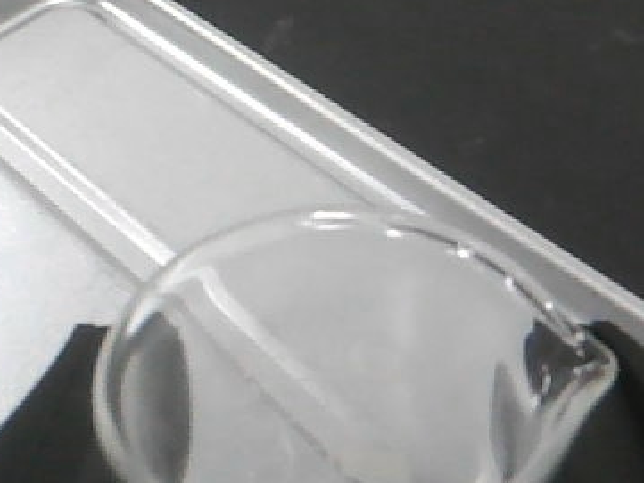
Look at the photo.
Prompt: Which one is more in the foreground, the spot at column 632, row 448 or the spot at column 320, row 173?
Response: spot at column 632, row 448

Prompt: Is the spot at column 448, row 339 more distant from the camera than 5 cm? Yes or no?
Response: Yes.

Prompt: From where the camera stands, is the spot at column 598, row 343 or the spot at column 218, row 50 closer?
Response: spot at column 598, row 343

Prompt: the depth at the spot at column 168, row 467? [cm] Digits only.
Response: 10.8

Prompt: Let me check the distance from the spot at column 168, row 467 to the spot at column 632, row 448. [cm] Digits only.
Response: 5.3

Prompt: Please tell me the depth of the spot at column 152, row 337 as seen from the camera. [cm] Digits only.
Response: 10.8

